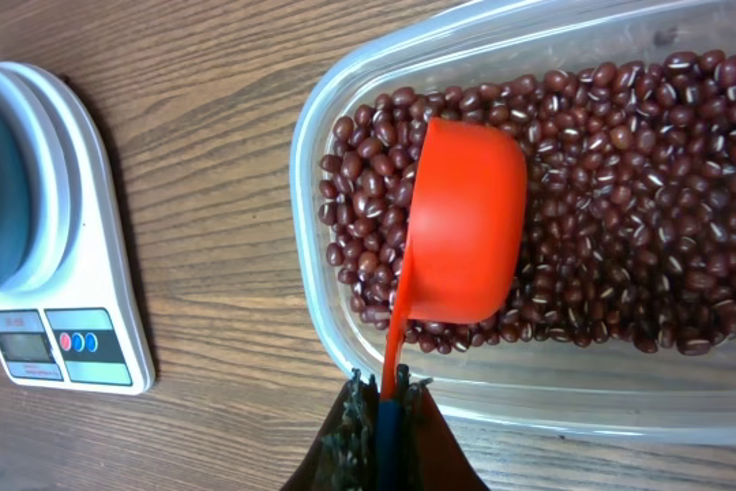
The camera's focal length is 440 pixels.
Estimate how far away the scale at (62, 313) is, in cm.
28.5
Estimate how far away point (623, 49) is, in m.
0.16
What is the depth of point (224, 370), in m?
0.27
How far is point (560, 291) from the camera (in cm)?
15.7
